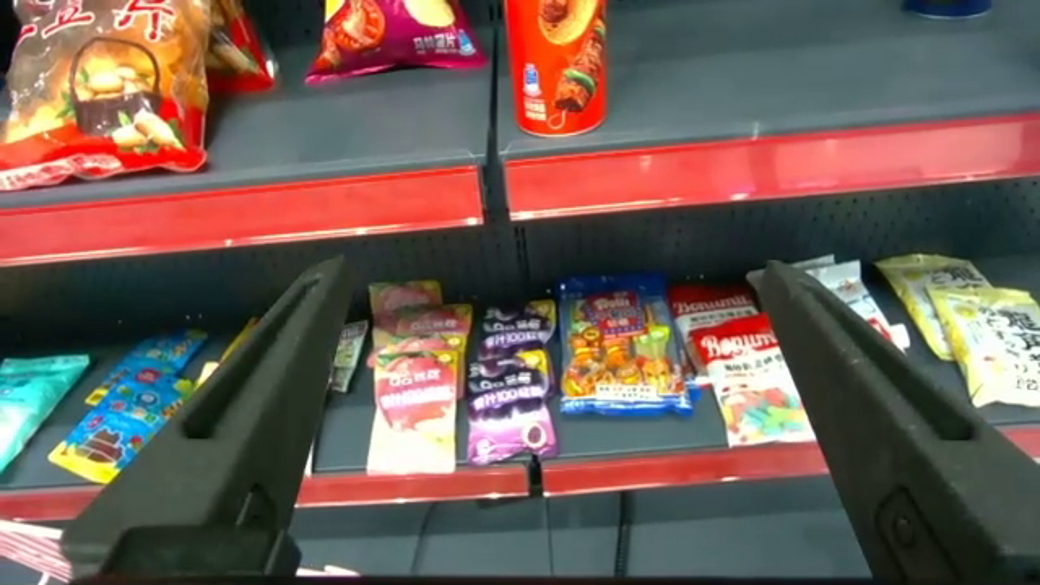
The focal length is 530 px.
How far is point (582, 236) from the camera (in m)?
0.76
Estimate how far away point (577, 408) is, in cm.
65.3
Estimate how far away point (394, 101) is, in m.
0.44
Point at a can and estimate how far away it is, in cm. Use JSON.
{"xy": [554, 26], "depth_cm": 31.9}
